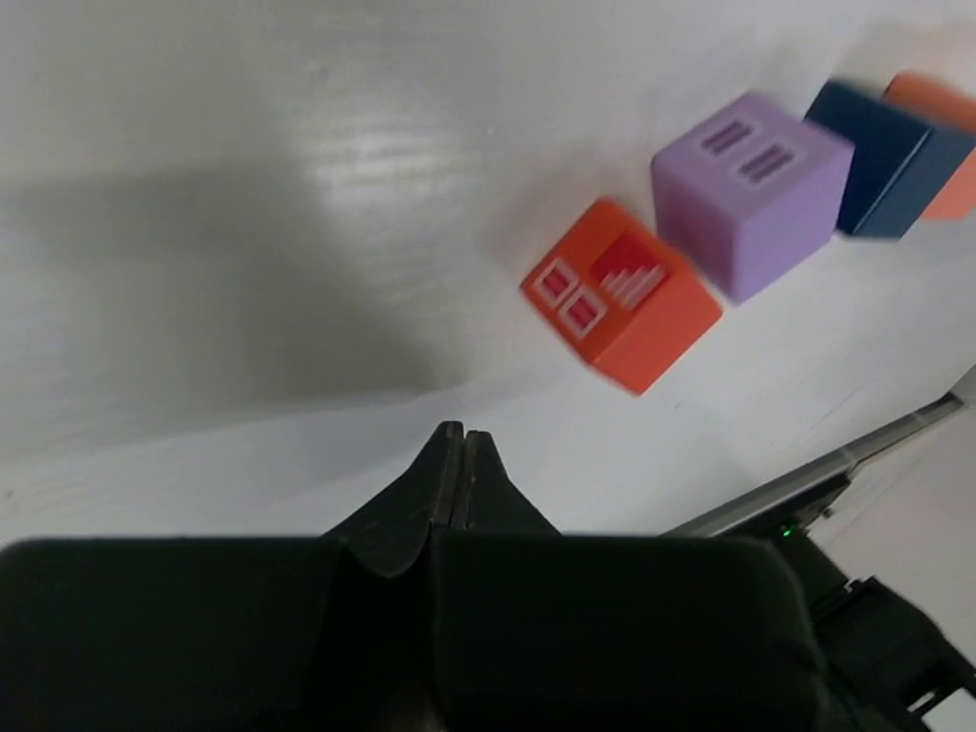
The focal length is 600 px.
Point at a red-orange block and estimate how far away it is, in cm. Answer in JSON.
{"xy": [618, 293], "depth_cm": 12.9}
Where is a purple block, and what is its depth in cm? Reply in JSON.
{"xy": [751, 183], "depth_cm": 12.5}
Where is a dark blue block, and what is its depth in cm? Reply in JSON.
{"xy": [906, 156], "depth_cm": 13.9}
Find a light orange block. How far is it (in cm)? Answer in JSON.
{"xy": [920, 92], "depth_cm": 15.9}
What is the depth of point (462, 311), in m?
0.141
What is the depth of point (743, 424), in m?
0.301
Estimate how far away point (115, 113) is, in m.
0.079
